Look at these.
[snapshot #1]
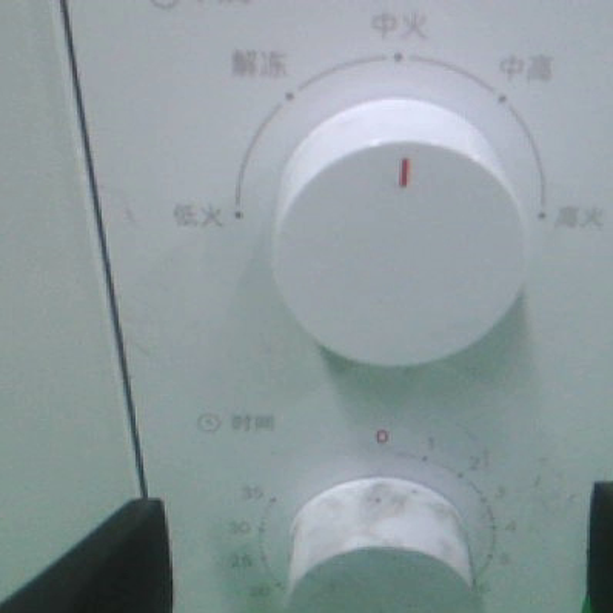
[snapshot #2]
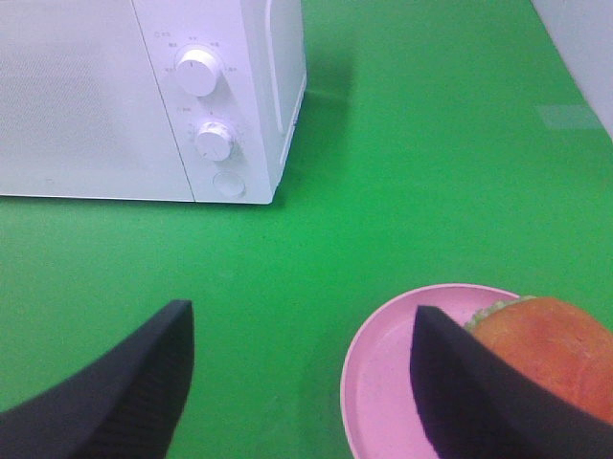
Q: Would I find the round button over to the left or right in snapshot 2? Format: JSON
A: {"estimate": "left"}
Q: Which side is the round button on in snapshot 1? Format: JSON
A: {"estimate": "right"}
